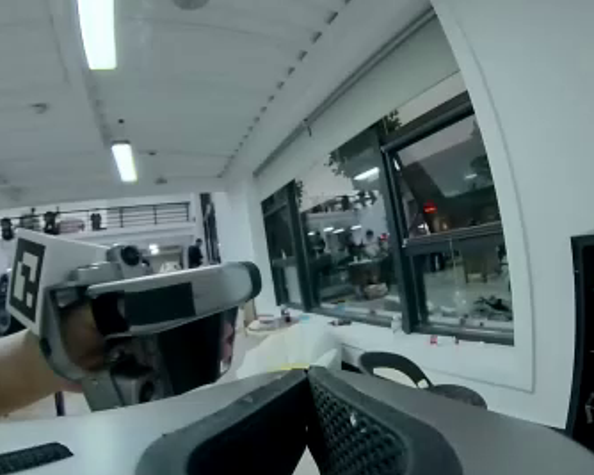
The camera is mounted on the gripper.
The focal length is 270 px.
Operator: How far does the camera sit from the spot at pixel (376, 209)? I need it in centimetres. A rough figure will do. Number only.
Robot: 216
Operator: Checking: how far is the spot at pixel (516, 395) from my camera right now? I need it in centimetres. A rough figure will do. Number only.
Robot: 100
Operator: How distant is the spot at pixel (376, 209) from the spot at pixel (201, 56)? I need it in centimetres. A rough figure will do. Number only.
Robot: 196
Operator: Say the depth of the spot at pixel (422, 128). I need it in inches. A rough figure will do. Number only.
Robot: 65
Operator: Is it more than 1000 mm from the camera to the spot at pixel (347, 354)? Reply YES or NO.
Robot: YES
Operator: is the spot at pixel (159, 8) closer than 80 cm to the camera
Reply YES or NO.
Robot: NO
